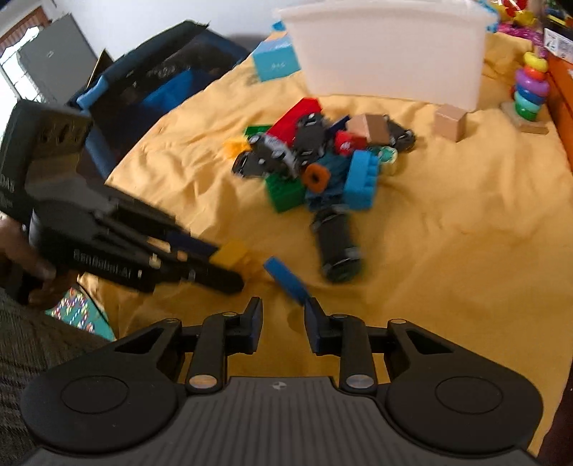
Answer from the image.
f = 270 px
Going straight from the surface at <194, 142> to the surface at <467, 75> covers 0.367 m.
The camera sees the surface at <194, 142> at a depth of 0.347 m.
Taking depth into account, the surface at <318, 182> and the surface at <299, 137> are 0.065 m apart.
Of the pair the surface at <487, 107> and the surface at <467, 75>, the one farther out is the surface at <487, 107>.
